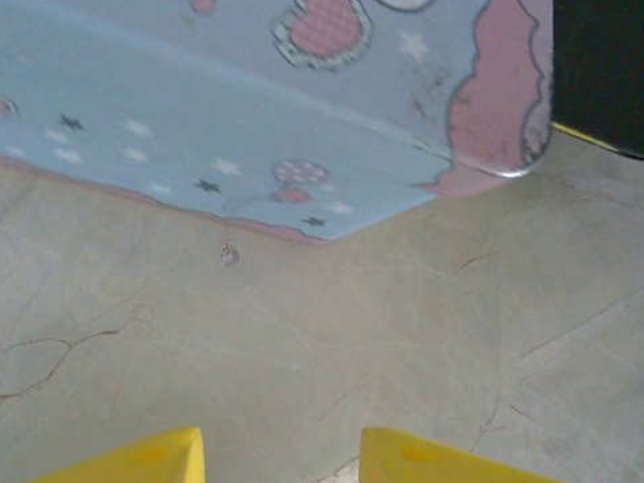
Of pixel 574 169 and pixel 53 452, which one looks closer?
pixel 53 452

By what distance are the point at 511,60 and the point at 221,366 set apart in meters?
0.100

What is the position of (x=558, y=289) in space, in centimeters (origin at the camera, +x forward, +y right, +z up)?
(20.6, 8.9, -1.8)

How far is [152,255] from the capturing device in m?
0.139

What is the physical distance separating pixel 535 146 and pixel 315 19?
4.2 cm

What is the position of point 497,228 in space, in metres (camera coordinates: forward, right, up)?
(0.198, 0.064, 0.005)

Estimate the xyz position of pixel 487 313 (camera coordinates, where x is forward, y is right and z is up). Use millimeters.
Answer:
(188, 57, -25)

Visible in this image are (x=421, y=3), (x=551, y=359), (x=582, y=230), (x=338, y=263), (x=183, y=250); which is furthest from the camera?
(x=582, y=230)

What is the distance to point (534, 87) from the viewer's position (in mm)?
93

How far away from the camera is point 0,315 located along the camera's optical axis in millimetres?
119

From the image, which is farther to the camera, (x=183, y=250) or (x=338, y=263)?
(x=338, y=263)

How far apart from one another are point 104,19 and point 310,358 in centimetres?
11.0

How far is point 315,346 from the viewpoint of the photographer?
155 millimetres

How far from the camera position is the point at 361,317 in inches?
6.47

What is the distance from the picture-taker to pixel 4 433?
4.51 inches

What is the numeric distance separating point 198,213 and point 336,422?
72 millimetres

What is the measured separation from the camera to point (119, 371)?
129 millimetres

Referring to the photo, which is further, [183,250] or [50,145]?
[183,250]

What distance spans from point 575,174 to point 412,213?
0.281 ft

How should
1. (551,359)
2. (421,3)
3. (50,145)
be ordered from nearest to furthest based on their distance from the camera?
(421,3)
(50,145)
(551,359)

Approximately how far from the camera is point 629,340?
0.218 metres

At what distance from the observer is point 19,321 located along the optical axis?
4.76 inches

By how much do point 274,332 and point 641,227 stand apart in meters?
0.176
